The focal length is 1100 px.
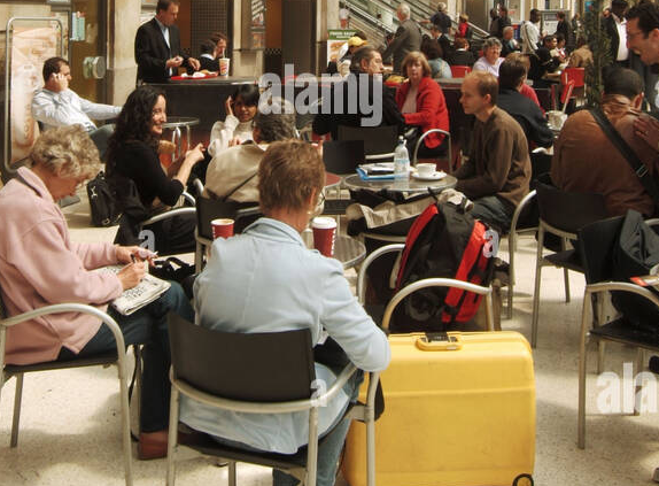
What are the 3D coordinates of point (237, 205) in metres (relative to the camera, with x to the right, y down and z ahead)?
(-0.50, -0.21, 5.97)

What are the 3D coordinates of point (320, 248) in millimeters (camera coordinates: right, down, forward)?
(-41, 24, 5177)

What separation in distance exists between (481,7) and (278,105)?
23.4 metres

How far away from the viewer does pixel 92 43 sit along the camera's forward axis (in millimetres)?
12545

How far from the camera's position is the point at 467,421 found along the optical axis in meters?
4.35

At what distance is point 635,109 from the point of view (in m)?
6.69

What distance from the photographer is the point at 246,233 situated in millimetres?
3763

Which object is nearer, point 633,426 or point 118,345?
point 118,345

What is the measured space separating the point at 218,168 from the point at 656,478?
280cm

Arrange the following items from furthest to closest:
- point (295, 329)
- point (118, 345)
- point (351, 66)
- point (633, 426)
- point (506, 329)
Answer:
1. point (351, 66)
2. point (506, 329)
3. point (633, 426)
4. point (118, 345)
5. point (295, 329)

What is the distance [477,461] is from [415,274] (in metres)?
0.94

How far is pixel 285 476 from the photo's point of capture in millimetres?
4126

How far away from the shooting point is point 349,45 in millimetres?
17731

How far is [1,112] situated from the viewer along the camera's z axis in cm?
924

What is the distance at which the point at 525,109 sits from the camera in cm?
852

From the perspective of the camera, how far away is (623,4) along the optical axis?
20272 mm

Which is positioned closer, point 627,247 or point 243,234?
point 243,234

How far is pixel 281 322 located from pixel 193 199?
10.7 feet

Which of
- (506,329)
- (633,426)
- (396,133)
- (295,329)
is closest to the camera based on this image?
(295,329)

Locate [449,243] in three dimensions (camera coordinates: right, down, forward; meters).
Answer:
(0.53, 0.00, 4.91)

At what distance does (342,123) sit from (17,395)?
561 cm

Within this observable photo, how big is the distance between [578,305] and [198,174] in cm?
279

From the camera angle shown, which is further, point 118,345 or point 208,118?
point 208,118
